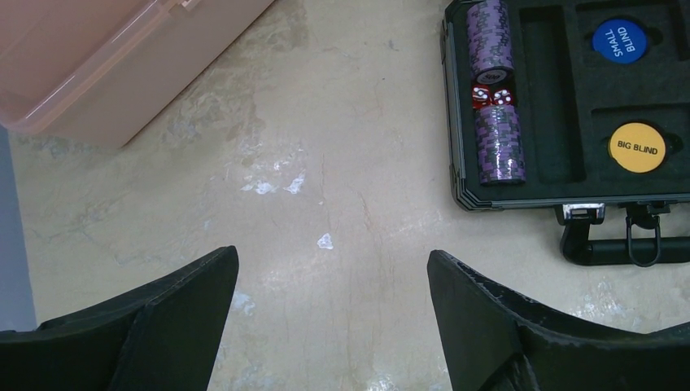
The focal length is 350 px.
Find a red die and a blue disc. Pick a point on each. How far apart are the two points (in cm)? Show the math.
Red die: pixel (480, 90), depth ≈ 33.5 cm
Blue disc: pixel (619, 41), depth ≈ 34.0 cm
Difference in the image plane ≈ 14.8 cm
Depth difference = 34.0 - 33.5 = 0.5 cm
Total distance = sqrt(difference in the image plane^2 + depth difference^2) = sqrt(14.8^2 + 0.5^2) = 14.8 cm
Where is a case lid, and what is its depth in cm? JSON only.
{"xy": [67, 38], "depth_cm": 27.1}
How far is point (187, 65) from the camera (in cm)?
38.1
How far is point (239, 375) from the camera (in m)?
0.361
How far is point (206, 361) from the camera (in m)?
0.116
